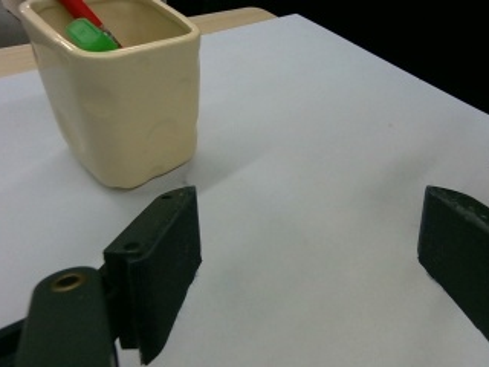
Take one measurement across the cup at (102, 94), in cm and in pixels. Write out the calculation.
Physical size ≈ 9.7 cm
Edges: (48, 94), (197, 94)
Apparent size = 197 - 48 = 149 px
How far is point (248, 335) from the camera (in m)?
0.198
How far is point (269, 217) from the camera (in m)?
0.262
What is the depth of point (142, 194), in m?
0.253
